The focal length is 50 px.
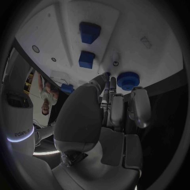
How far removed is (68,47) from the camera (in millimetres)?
74

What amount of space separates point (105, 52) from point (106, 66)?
1.26 inches

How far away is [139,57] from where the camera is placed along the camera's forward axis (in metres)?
0.07

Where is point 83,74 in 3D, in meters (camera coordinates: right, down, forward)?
(-0.037, -0.049, 0.155)

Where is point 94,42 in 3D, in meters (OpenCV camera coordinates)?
(-0.002, -0.057, 0.059)

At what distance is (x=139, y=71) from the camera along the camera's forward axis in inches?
3.60

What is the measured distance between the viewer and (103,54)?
0.246ft

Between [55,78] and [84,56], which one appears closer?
[84,56]

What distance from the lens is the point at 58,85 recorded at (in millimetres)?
356

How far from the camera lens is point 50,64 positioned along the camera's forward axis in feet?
0.39

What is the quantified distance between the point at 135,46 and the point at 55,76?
0.725 feet

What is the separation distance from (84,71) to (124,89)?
113 millimetres

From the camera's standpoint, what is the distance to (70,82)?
8.94 inches

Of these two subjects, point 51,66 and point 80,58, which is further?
point 51,66

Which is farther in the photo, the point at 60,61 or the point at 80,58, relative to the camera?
the point at 60,61

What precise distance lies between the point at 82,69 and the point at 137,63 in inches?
4.67

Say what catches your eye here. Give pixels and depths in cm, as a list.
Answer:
- round blue gear (128, 80): 11.1 cm

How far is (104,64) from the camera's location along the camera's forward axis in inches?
4.16
